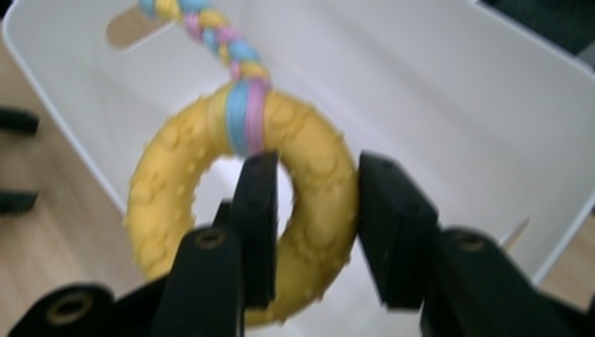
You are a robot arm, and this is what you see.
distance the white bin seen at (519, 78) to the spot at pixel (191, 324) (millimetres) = 193
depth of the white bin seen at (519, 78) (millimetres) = 182
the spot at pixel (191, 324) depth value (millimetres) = 51
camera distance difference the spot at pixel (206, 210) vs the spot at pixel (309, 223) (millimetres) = 188
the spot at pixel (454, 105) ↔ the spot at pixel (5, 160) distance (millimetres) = 362
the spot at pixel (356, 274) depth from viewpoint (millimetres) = 259
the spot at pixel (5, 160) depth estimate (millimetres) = 307
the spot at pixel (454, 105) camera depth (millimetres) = 222
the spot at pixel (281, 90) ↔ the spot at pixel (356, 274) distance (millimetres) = 173
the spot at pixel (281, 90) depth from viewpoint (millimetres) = 330
